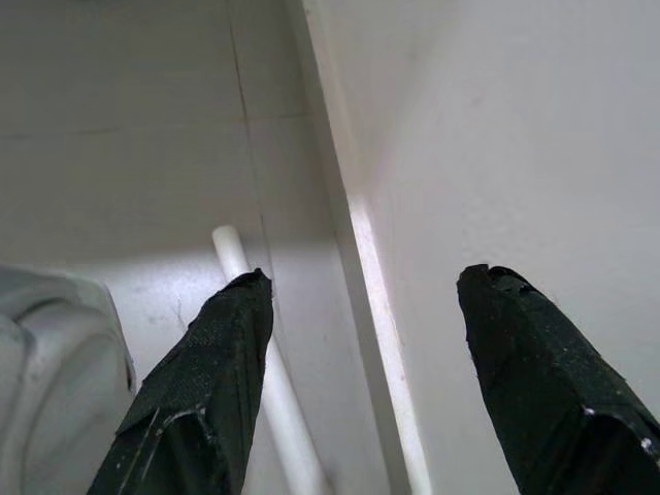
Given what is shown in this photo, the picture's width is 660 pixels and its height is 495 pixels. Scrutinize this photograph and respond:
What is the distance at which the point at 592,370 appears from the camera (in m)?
0.07

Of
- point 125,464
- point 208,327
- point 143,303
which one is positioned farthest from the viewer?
point 143,303

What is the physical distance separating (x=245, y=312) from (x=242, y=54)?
568 millimetres

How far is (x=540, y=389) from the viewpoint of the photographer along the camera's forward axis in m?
0.07

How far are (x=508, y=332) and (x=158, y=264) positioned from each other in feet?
1.59

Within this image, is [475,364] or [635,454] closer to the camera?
[635,454]

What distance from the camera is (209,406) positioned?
0.06 m

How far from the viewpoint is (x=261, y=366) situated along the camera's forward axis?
3.56 inches

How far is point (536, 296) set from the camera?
8.1 centimetres

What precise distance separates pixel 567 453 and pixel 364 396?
48.0 cm

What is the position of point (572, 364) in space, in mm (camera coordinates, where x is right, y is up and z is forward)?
(38, -18, 66)

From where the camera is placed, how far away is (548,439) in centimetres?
6.7

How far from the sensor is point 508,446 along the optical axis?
0.08m

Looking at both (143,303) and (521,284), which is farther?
(143,303)

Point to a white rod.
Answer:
[286,416]

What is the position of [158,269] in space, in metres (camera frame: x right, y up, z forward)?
(-0.207, -0.028, 0.498)

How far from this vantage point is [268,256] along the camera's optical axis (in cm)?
53.1
